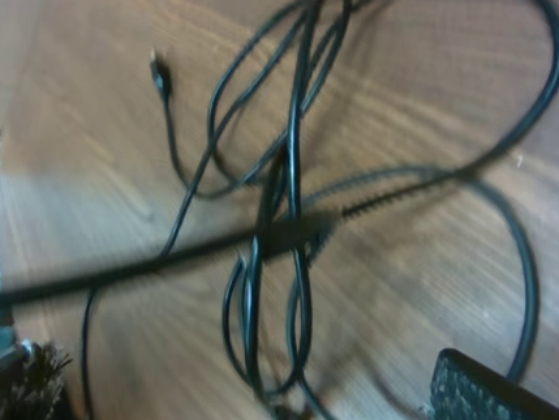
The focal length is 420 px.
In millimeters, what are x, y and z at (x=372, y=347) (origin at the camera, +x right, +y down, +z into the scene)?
(44, 67, 207)

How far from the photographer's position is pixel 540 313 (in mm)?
168

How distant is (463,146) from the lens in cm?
19.7

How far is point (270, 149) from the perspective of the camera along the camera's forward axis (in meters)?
0.27

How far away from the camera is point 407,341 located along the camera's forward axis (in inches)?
7.78

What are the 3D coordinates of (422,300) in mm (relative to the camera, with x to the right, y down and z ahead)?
(65, 41, 196)

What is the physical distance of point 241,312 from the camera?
26.2cm

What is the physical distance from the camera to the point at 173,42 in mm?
364

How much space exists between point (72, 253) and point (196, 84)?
22.4 centimetres

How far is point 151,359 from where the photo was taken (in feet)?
1.02

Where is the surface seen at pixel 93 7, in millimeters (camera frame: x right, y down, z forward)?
(-224, -244, 493)

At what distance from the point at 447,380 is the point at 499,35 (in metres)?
0.17

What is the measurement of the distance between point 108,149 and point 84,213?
7.2 centimetres

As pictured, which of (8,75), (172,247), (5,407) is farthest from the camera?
(8,75)

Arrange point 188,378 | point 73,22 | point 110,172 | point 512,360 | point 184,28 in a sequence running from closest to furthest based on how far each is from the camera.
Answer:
point 512,360
point 188,378
point 184,28
point 110,172
point 73,22

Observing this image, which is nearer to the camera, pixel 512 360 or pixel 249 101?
pixel 512 360

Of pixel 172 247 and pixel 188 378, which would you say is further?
pixel 172 247

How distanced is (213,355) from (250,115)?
16.1 cm

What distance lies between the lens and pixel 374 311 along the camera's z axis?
209 millimetres

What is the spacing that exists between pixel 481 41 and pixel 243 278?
0.591ft

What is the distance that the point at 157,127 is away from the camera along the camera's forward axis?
358mm

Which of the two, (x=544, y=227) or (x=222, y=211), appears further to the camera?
(x=222, y=211)

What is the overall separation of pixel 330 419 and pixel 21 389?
6.83 inches
